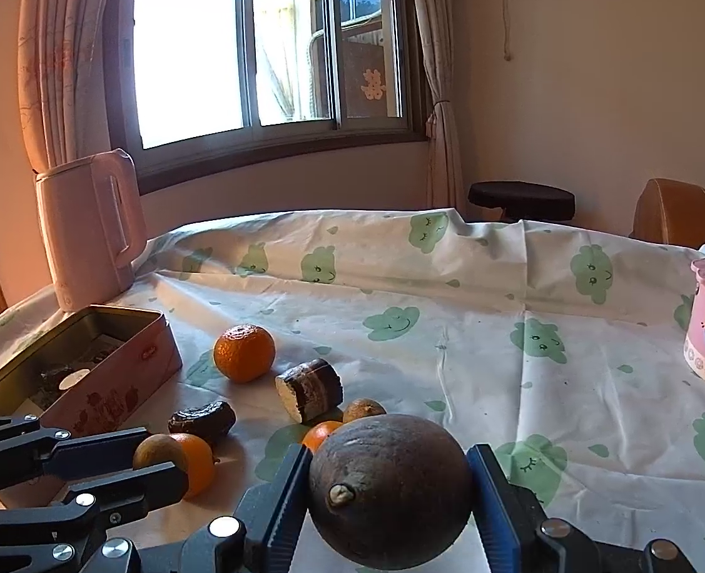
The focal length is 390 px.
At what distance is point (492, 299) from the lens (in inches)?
13.47

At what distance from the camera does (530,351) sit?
0.855ft

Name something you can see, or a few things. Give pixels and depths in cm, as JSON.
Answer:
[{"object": "brown fruit", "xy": [151, 451], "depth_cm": 13.7}, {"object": "pink kettle", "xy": [89, 229], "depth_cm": 44.7}, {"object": "large dark purple-brown fruit", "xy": [392, 496], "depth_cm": 8.1}]

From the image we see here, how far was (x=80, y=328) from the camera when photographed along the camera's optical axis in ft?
1.09

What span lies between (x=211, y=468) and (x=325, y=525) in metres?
0.12

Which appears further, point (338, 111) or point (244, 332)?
point (338, 111)

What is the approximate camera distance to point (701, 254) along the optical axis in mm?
296

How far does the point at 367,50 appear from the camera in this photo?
1933 millimetres

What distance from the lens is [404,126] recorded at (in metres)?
2.20

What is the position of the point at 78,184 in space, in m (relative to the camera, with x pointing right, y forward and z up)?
(-0.376, 0.419, 0.157)

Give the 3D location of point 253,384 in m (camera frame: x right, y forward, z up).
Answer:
(-0.072, 0.263, -0.068)

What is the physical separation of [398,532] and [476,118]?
2655mm

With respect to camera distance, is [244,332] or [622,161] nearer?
[244,332]

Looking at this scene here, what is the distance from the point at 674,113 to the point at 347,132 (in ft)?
6.11

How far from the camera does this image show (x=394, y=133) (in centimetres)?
207.2

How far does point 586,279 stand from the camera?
12.28 inches

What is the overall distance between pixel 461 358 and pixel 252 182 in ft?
4.56
